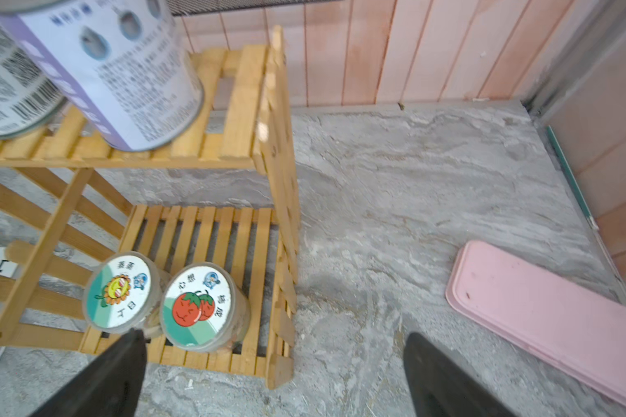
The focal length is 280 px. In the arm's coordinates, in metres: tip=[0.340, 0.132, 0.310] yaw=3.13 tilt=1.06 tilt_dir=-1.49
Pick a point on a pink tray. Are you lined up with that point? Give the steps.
Pink tray: pixel (561, 331)
Spot straight below the gripper: (311, 376)
Gap right in the image ≈ 0.281 m
Gap up in the image ≈ 0.040 m
Image right, in the arm's axes = (cos(yaw), sin(yaw)) = (cos(3.13), sin(3.13)) = (-1.000, 0.012)
Image up, in the arm's axes = (-sin(yaw), cos(yaw)) = (-0.012, -1.000)
Move = gap right × image right + gap up × image up = 0.281 × (-1.000, 0.012) + 0.040 × (-0.012, -1.000) = (-0.281, -0.037) m
Goal = tip + move = (0.340, 0.132) + (-0.281, -0.037) = (0.059, 0.095) m
Length of the move = √((-0.281)² + (-0.037)²) = 0.283 m
Lined up (within 0.02 m)? 0.283 ≥ 0.02, so no
